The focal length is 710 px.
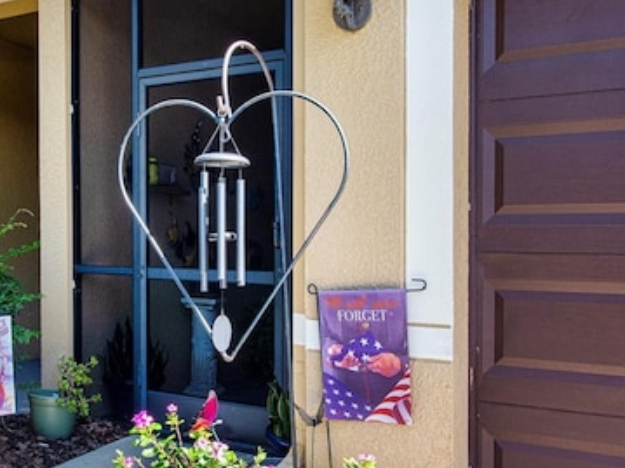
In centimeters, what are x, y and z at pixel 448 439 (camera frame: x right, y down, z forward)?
(53, 81, 294)

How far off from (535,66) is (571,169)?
448 mm

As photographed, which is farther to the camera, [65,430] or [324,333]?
[65,430]

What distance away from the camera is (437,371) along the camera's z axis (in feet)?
9.67

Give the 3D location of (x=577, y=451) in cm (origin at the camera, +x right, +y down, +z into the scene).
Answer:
(105, 87, 306)

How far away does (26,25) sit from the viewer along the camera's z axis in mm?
6132

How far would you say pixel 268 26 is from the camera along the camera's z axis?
4323mm

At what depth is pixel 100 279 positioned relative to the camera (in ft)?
15.4

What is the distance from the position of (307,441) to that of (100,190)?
2.48 m

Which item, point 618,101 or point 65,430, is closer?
point 618,101

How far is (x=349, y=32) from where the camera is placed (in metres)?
3.04

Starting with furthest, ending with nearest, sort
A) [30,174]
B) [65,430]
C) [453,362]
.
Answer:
[30,174] → [65,430] → [453,362]

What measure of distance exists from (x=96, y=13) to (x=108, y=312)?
205 centimetres

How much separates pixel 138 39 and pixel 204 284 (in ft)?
8.34

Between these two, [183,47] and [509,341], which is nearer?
[509,341]

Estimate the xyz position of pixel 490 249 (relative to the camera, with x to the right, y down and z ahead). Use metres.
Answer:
(0.74, 0.06, 3.14)

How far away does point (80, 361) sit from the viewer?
4.64 metres

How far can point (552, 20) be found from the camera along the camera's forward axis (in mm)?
3054

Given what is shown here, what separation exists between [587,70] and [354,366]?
4.97 ft

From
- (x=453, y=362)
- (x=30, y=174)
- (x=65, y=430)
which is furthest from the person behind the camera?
(x=30, y=174)

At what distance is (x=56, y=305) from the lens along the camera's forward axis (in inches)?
181

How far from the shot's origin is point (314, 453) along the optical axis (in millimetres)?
3146

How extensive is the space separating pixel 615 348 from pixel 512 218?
64 centimetres
